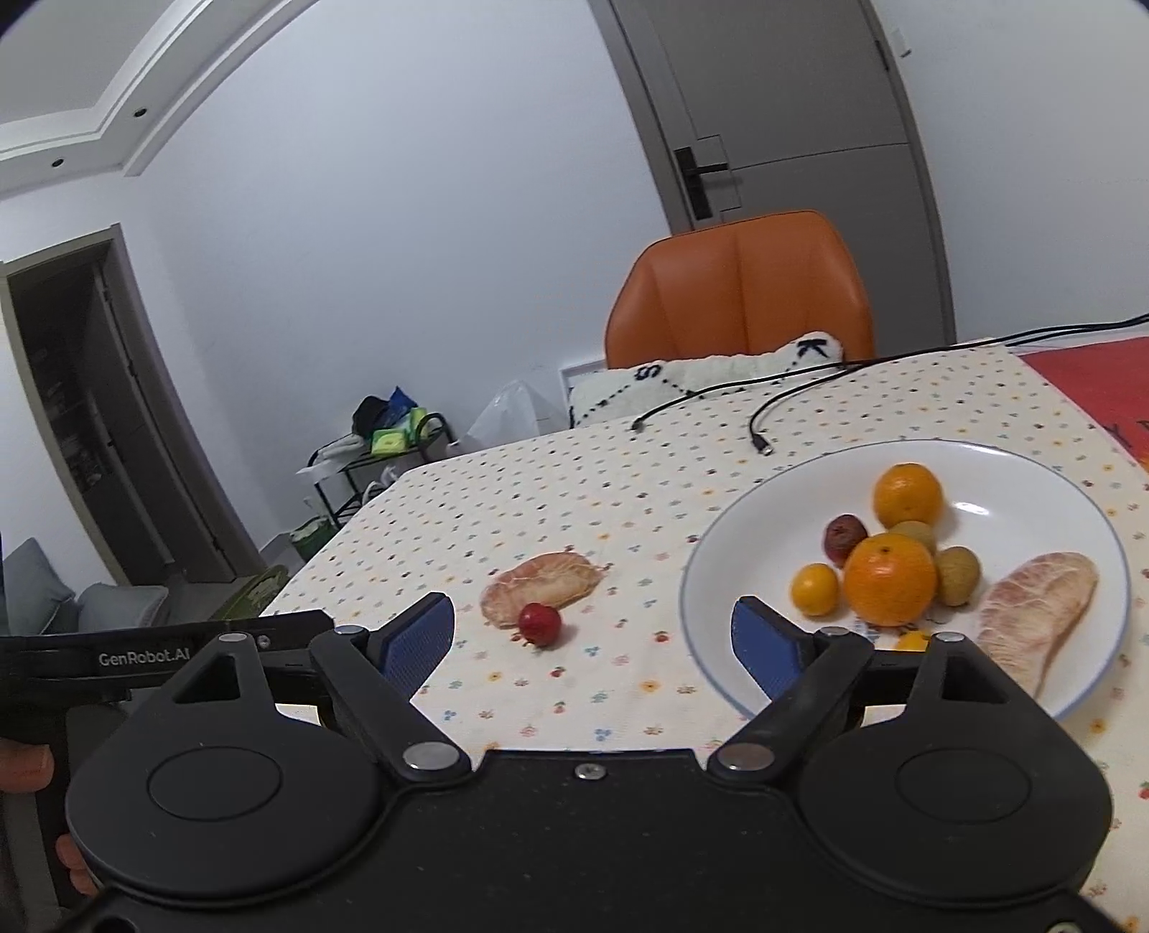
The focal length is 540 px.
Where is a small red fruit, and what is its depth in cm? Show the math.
Location: (540, 623)
Edges: (518, 618), (560, 632)
Size in the image = sqrt((560 - 518)**2 + (632 - 618)**2) = 44 px
Physical size ~ 2.4 cm
Distance = focal length * physical size / size in the image = 540 * 2.4 / 44 = 29.5 cm
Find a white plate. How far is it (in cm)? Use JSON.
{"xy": [1011, 509], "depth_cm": 21.5}
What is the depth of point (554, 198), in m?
1.58
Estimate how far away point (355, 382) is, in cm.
205.8
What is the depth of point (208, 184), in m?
1.73
